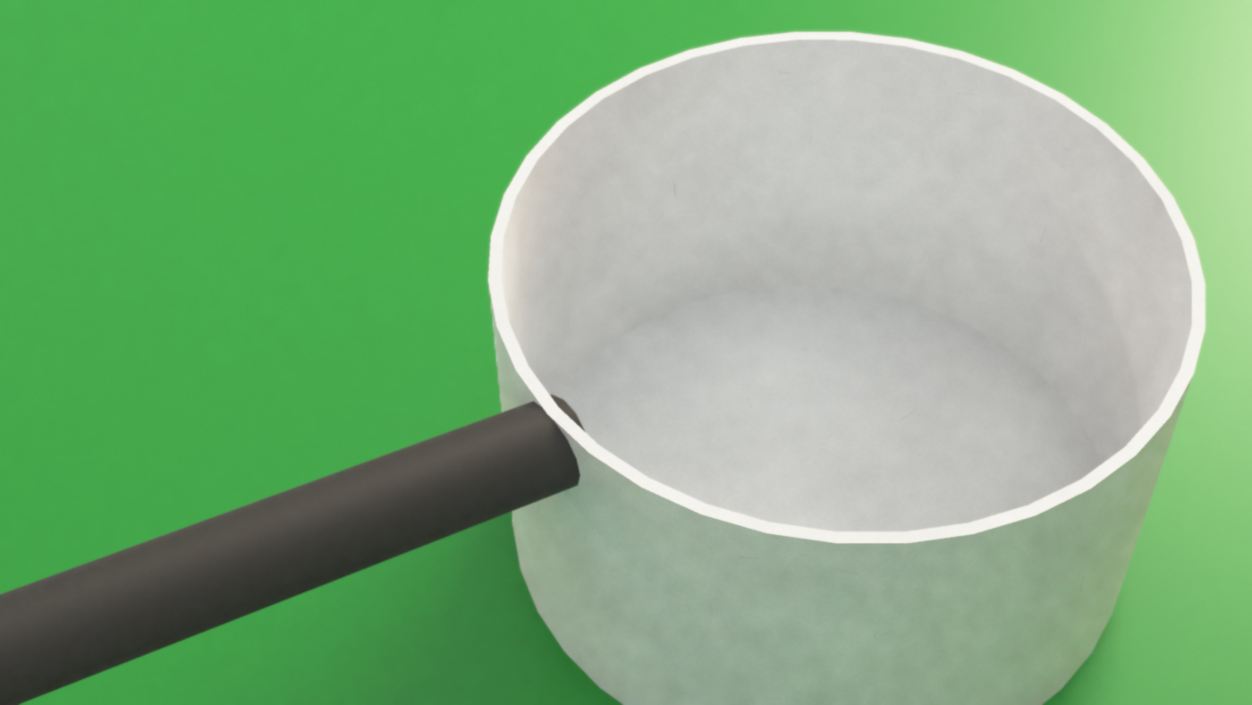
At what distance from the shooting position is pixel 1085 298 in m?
0.58

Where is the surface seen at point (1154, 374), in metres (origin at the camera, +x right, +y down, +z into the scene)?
(0.133, 0.005, 0.546)

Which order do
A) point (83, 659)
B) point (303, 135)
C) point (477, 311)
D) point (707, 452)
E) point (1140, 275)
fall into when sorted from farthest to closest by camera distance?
point (303, 135) > point (477, 311) > point (707, 452) > point (1140, 275) > point (83, 659)

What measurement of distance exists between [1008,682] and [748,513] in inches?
3.61

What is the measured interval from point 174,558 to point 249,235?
0.23 metres

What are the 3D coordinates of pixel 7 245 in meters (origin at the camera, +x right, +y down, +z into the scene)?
(-0.186, -0.032, 0.655)

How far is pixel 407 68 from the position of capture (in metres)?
0.71

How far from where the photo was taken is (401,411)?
0.61 metres

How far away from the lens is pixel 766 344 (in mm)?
624

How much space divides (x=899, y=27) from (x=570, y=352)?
19.4 cm

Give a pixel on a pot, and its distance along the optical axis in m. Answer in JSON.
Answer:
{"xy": [771, 372], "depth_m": 0.616}

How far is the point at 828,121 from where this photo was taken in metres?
0.59

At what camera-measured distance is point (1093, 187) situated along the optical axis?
561mm

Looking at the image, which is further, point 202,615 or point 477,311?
point 477,311

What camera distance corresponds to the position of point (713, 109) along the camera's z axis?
58.4cm

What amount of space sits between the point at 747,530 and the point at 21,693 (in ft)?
0.50

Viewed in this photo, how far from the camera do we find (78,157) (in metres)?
0.68

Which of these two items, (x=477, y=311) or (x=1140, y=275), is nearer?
(x=1140, y=275)
